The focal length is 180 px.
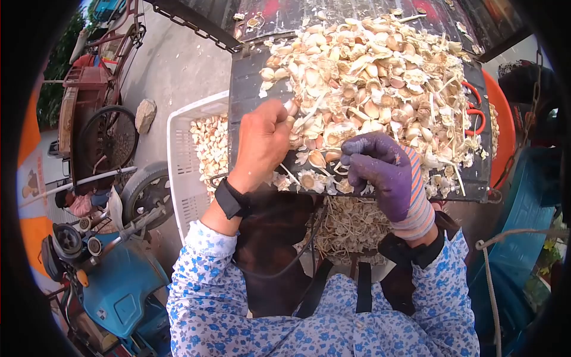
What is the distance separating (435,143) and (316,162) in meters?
0.20

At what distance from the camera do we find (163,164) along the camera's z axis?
2.149 feet

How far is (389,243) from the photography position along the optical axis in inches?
9.35

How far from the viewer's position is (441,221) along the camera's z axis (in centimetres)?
28.9

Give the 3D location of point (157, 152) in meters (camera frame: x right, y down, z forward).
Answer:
(-0.930, -0.196, 0.955)

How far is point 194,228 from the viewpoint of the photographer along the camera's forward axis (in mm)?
214

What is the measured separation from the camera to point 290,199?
1.634ft

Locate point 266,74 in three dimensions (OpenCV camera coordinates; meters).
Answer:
(-0.052, -0.189, 0.278)

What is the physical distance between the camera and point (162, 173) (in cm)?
66.8

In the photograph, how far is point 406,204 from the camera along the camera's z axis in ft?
0.53

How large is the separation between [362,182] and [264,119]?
14.3 centimetres

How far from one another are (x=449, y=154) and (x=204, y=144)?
2.385ft

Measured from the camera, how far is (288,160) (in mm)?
303

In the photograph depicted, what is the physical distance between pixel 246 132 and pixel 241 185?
0.217 feet

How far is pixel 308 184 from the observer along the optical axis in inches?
11.72

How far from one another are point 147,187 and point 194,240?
2.324 ft

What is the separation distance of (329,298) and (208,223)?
0.28m

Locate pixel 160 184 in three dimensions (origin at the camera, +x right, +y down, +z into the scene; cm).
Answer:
(-68.2, 1.2, 73.0)
